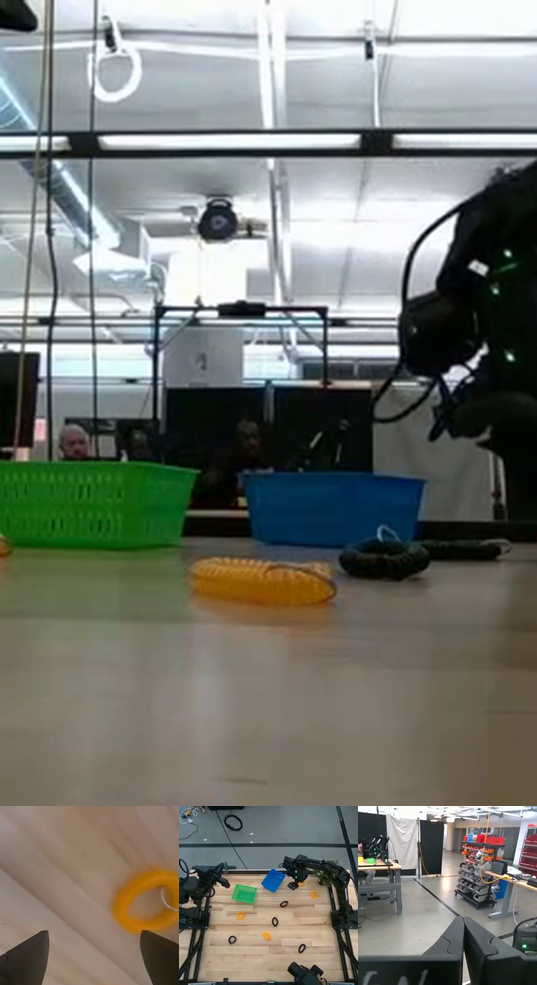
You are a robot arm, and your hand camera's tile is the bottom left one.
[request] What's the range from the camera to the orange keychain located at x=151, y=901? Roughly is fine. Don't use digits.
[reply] five inches
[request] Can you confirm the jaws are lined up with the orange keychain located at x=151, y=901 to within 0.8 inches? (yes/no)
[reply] no
